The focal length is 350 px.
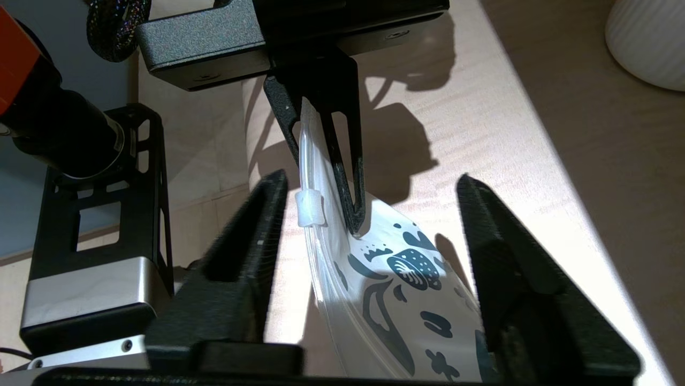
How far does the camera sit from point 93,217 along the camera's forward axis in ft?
1.412

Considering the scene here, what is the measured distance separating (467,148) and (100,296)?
40.5 centimetres

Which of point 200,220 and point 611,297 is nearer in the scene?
point 611,297

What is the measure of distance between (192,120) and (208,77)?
129.9cm

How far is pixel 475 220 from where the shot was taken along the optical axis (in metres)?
0.100

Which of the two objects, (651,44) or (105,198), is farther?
(105,198)

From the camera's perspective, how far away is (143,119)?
480mm

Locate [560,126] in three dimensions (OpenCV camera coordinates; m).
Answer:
(0.142, -0.041, 0.223)

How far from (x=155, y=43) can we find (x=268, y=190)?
6.4 centimetres

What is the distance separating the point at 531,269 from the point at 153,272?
0.411 m

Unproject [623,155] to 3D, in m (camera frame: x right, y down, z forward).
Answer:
(0.172, -0.021, 0.209)

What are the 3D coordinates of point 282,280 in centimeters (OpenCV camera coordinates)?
(-3.8, 5.6, 21.6)

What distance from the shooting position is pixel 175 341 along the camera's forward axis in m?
0.059

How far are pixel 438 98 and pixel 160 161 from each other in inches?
15.07

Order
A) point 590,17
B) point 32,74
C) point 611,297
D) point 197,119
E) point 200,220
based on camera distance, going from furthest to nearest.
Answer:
point 197,119
point 200,220
point 32,74
point 590,17
point 611,297

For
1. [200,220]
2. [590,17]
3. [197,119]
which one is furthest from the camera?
[197,119]

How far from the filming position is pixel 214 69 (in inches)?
5.09

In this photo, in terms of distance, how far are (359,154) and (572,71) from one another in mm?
188

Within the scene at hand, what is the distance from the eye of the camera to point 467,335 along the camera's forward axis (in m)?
0.125

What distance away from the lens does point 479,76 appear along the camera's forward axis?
0.812 ft

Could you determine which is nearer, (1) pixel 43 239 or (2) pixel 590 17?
(2) pixel 590 17

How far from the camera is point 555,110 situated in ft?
0.749

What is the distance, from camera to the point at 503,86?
241mm
